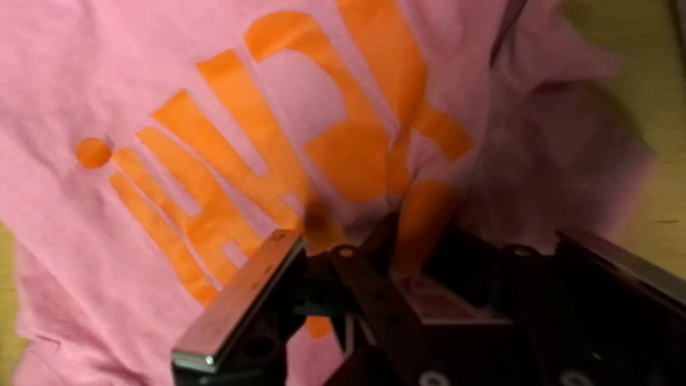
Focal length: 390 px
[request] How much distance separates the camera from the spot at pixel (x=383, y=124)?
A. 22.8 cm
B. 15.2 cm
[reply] B
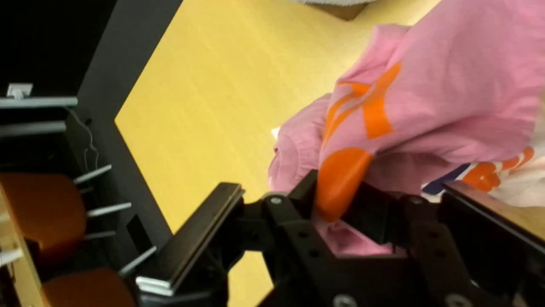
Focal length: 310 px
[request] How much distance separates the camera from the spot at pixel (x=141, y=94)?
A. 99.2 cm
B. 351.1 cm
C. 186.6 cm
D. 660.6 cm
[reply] A
